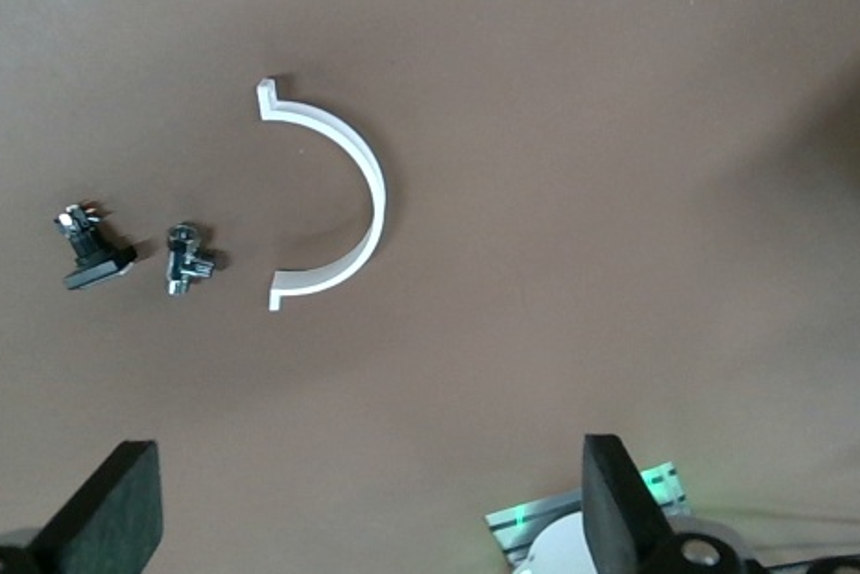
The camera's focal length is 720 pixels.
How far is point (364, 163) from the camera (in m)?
0.544
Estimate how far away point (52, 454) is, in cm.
69.5
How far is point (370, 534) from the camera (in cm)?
73.4
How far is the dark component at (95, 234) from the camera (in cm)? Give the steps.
Physical size ≈ 6.1 cm
Opposite edges: (91, 208), (102, 281)
Size in pixels = √((102 - 91)² + (281 - 208)²) = 74 px
Distance = focal length × physical size / size in pixels = 720 × 6.1 / 74 = 59.4 cm
